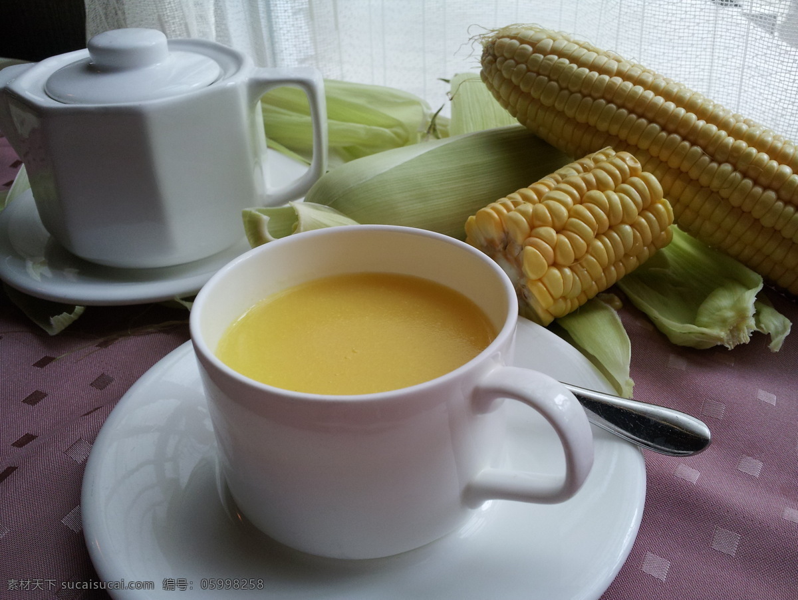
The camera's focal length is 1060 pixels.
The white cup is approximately 8.9 cm in width.
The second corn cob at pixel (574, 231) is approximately 4.5 cm in width.
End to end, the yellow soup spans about 8.1 cm.
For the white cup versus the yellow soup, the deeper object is the yellow soup.
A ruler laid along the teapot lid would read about 6.3 cm.
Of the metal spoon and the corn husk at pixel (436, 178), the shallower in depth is the metal spoon.
